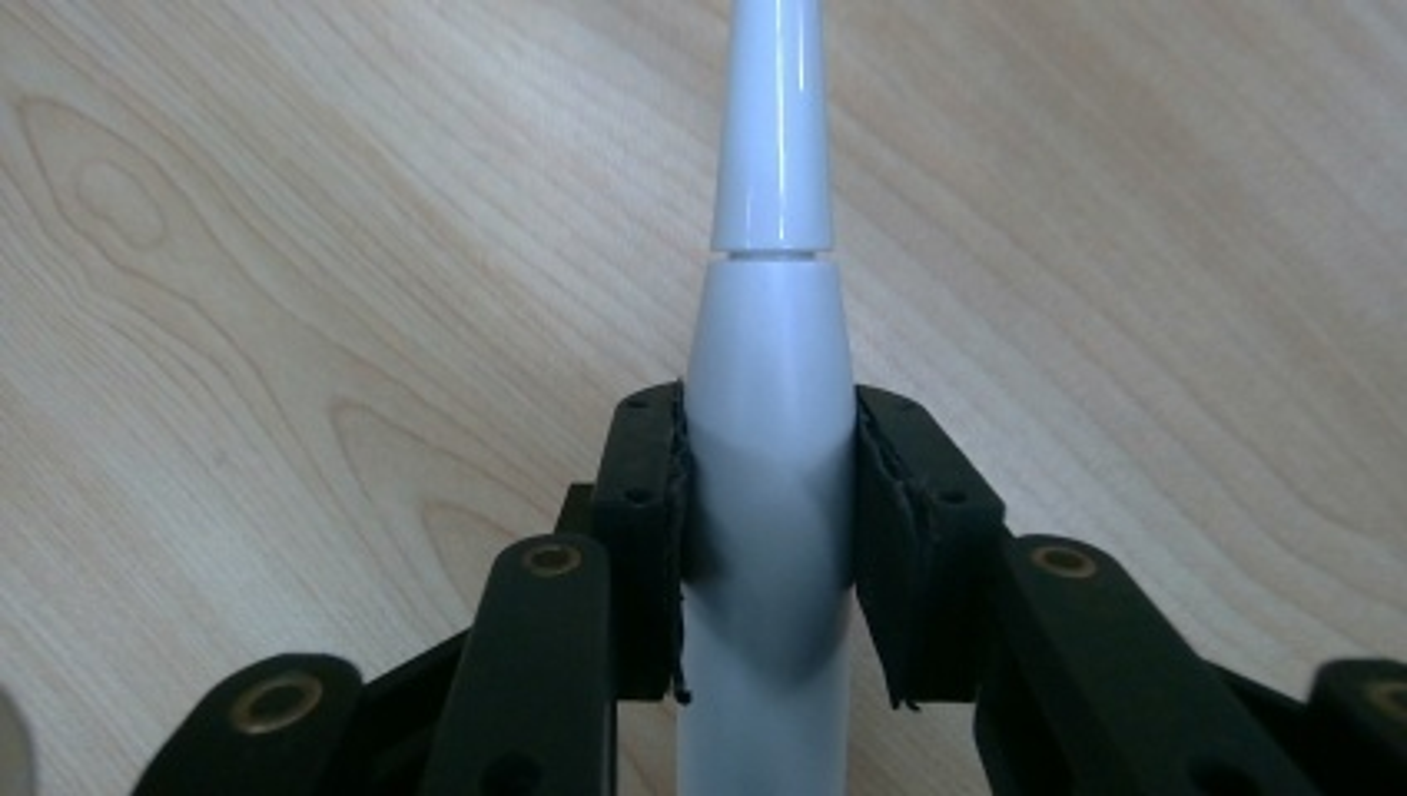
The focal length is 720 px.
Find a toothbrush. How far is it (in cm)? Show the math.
Pixel: (768, 386)
Edge pixels: (685, 396), (854, 399)
Size in the image = √((854 − 685)² + (399 − 396)²) = 169 px
Actual size ≈ 2.1 cm
Distance = focal length × actual size / size in the image = 720 × 2.1 / 169 = 8.9 cm
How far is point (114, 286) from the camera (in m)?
0.154
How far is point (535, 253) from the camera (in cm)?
15.2
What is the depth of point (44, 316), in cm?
15.4
